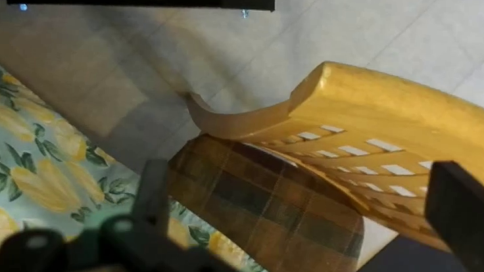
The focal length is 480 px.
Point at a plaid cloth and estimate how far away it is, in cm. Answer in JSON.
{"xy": [269, 204], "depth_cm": 87.5}
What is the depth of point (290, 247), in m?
0.89
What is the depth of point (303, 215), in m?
0.89
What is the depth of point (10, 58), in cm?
121.5
